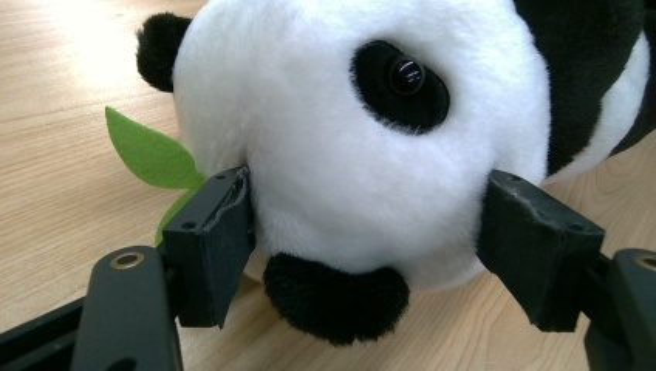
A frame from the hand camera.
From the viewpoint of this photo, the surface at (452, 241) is 9.3cm away.
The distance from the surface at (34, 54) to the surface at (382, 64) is 19.1cm.
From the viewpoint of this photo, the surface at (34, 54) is 17.5cm away.
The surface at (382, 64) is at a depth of 9.4cm.
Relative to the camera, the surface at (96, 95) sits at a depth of 17.0cm.
